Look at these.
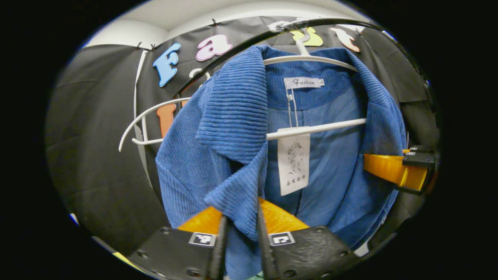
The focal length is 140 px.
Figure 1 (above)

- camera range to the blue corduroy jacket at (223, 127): 0.093 m
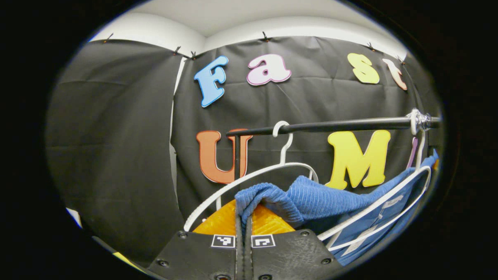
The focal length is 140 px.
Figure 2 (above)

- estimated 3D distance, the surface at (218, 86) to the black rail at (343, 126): 0.645 m
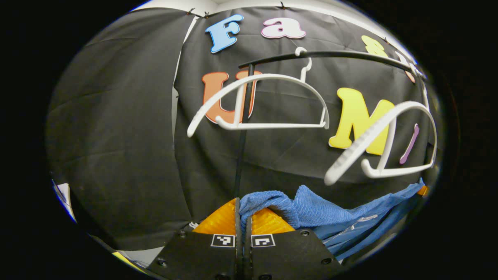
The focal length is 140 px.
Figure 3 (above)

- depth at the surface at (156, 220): 0.556 m
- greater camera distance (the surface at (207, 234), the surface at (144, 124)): The surface at (144, 124)
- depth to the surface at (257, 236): 0.066 m
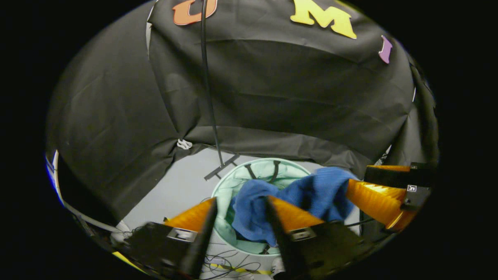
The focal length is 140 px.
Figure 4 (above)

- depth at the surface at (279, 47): 0.414 m
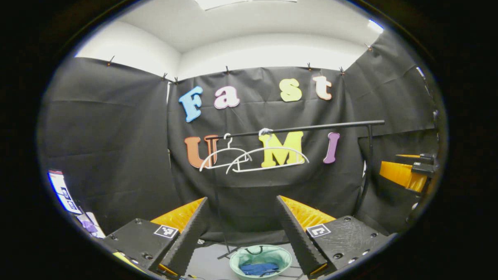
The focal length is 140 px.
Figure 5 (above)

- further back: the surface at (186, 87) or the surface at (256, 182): The surface at (186, 87)
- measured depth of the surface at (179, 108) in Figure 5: 1.046 m
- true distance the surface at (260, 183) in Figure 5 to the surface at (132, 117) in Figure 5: 1.111 m
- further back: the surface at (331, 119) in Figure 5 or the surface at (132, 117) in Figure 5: The surface at (331, 119) in Figure 5
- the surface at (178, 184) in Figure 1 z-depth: 0.119 m
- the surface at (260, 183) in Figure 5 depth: 0.920 m
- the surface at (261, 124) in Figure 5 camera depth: 0.959 m
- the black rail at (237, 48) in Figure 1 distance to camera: 0.171 m
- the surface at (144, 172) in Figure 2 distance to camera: 0.478 m
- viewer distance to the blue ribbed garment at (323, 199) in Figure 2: 0.104 m
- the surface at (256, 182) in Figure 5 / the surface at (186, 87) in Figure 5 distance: 1.145 m
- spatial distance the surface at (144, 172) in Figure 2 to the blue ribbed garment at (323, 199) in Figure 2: 0.706 m
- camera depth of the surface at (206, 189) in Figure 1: 0.119 m
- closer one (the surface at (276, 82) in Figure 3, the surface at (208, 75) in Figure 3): The surface at (276, 82) in Figure 3
